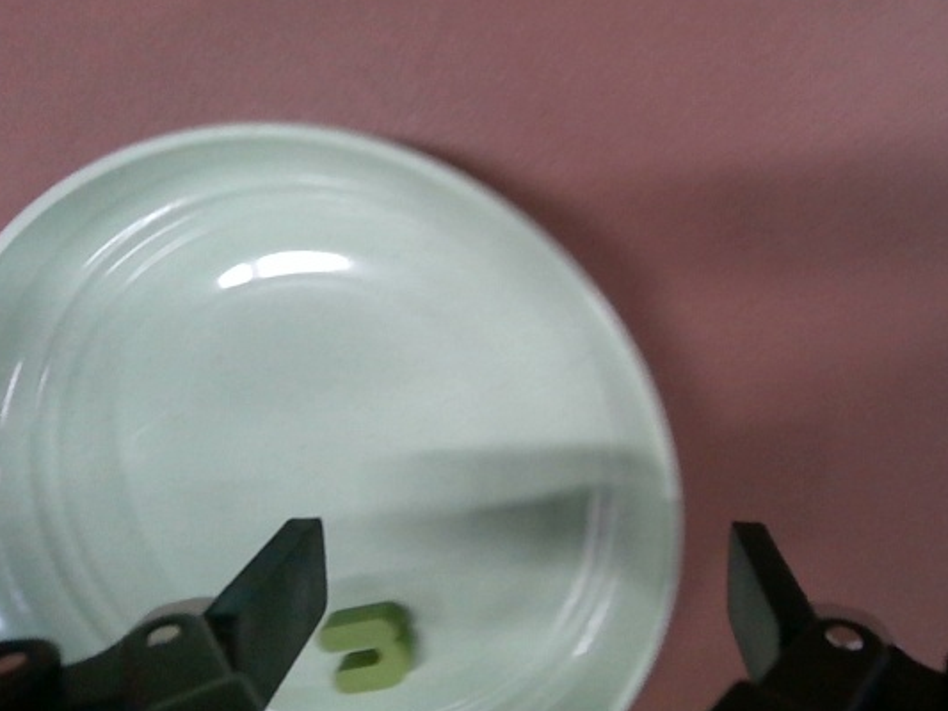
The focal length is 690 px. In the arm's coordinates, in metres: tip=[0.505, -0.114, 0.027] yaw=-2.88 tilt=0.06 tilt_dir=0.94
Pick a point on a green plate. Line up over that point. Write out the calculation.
Green plate: pixel (264, 399)
Where the gripper would land: (536, 515)
Gap right in the image ≈ -0.076 m
Gap up in the image ≈ 0.032 m
Image right, in the arm's axes = (cos(yaw), sin(yaw)) = (cos(-2.88), sin(-2.88)) = (-0.966, -0.259)
Image up, in the arm's axes = (-sin(yaw), cos(yaw)) = (0.259, -0.966)
Move = gap right × image right + gap up × image up = -0.076 × (-0.966, -0.259) + 0.032 × (0.259, -0.966) = (0.082, -0.011) m
Target = tip + move = (0.505, -0.114) + (0.082, -0.011) = (0.587, -0.125) m
Distance to move = √(0.082² + (-0.011)²) = 0.083 m
Lined up before the move (within 0.02 m)? 0.083 ≥ 0.02, so no
